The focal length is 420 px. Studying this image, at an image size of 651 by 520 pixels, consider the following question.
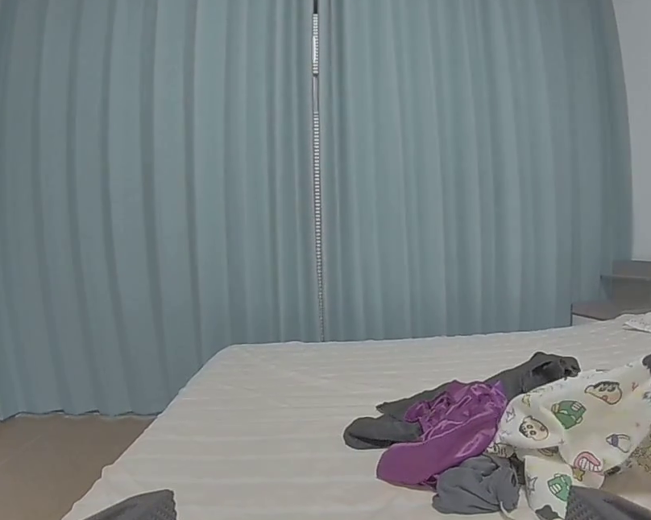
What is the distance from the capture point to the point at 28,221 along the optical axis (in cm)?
173.7

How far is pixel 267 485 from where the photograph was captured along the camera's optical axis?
1.834ft

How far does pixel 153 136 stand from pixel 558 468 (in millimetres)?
1859

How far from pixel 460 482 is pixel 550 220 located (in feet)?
5.623

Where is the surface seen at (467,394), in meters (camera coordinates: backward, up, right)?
(-0.617, -0.214, 0.224)

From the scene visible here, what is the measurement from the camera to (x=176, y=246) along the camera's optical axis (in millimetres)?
1764

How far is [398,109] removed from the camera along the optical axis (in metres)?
1.782

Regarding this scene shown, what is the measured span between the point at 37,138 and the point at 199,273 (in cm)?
102.6

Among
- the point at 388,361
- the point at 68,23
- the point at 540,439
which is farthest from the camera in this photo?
the point at 68,23

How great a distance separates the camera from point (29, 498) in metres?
1.111

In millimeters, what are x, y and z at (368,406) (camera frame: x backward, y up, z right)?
(-855, -312, 89)

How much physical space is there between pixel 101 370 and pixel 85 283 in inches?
15.94

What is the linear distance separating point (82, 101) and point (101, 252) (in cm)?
69.7

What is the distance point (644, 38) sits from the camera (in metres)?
1.614

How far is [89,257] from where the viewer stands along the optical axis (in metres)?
1.760

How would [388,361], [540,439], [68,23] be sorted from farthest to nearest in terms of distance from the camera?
[68,23], [388,361], [540,439]

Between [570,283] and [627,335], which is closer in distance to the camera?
[627,335]

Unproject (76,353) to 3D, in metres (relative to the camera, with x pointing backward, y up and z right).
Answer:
(-1.776, -0.418, -1.170)

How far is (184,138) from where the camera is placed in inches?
68.93

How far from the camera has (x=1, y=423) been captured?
1714 mm

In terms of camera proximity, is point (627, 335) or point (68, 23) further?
point (68, 23)

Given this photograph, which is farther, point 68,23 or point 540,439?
point 68,23

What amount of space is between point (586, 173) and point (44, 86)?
2.663 metres
